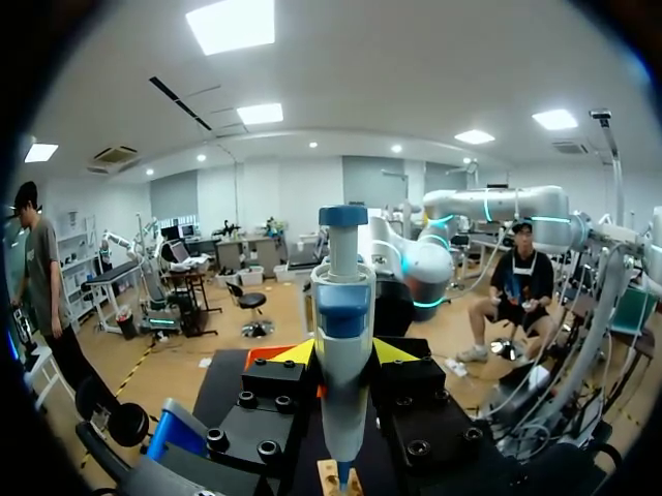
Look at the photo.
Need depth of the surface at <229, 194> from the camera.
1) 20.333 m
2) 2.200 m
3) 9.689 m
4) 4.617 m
4
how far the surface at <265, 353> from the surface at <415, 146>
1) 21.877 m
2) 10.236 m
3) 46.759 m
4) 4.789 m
4
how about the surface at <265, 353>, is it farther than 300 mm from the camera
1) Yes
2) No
1
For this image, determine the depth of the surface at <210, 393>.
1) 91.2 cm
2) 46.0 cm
2
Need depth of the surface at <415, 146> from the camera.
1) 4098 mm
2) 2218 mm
1
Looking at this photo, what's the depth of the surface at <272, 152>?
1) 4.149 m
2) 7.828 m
1
